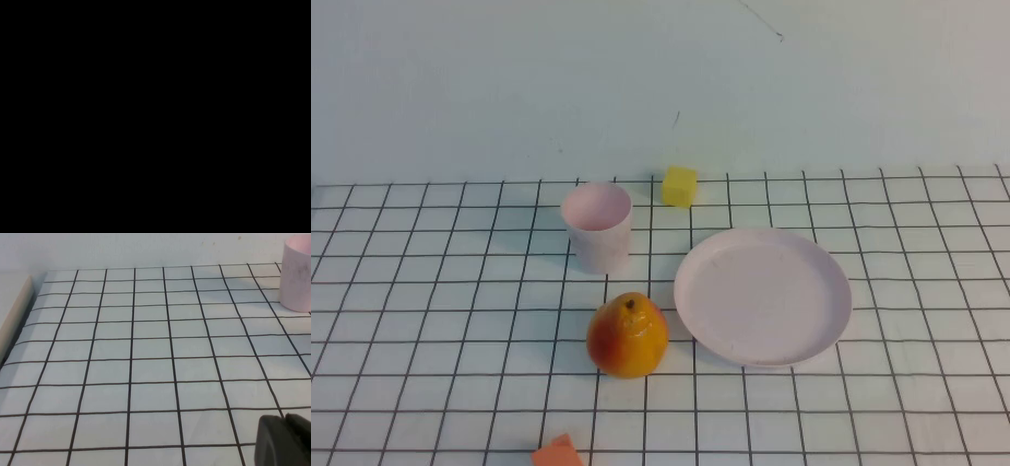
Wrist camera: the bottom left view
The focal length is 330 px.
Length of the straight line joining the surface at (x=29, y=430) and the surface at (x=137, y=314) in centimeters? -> 20.6 cm
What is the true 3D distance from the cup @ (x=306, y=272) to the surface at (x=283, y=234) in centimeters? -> 14.7 cm
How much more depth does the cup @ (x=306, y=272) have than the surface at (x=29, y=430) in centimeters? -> 10.6 cm
